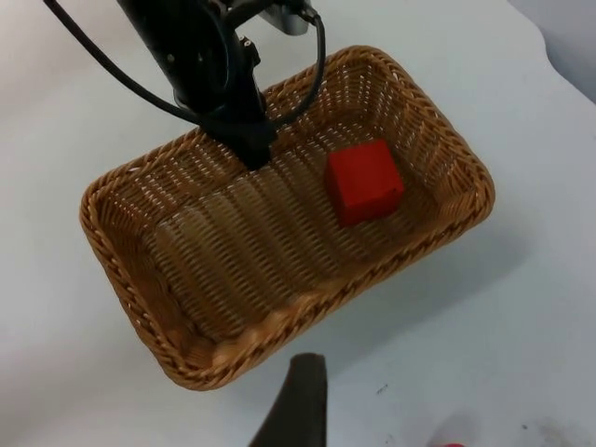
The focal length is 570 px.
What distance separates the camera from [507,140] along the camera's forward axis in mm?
557

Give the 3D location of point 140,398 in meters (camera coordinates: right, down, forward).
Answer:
(-0.126, 0.128, 0.460)

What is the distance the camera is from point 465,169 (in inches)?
18.78

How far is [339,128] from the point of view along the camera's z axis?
0.55m

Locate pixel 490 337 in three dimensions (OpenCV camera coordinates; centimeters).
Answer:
(16.3, 8.3, 48.0)

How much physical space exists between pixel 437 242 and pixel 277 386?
6.86 inches

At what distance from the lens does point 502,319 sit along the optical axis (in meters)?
0.49

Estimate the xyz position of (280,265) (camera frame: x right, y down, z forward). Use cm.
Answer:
(-1.4, 2.3, 49.2)

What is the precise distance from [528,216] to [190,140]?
31.2 cm

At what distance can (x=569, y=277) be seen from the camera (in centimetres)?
50.1

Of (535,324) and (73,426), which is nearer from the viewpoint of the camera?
(73,426)

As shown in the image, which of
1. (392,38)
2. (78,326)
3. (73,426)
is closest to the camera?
(73,426)

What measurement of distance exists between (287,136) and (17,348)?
0.30 m

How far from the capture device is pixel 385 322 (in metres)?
0.48

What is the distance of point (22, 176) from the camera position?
0.54 metres

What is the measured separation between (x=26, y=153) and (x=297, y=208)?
26.8 centimetres

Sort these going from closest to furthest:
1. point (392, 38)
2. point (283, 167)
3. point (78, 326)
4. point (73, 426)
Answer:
point (73, 426) < point (78, 326) < point (283, 167) < point (392, 38)

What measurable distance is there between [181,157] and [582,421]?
390 mm

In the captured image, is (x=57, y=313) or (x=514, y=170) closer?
(x=57, y=313)

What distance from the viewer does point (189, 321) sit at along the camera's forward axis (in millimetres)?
472

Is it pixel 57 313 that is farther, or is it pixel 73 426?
pixel 57 313

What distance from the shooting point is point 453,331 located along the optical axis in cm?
48.2

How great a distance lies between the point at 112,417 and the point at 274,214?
214mm
